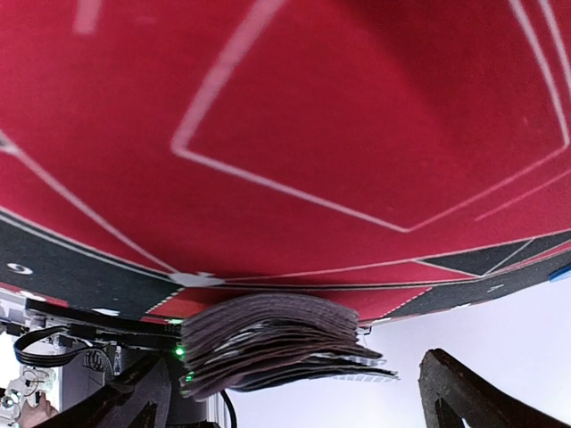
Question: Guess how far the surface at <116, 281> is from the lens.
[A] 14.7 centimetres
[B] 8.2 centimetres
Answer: [B]

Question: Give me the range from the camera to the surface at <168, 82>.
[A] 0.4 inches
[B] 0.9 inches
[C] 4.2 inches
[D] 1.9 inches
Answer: [B]

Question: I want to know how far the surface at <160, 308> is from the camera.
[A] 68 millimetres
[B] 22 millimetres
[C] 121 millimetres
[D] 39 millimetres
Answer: [C]

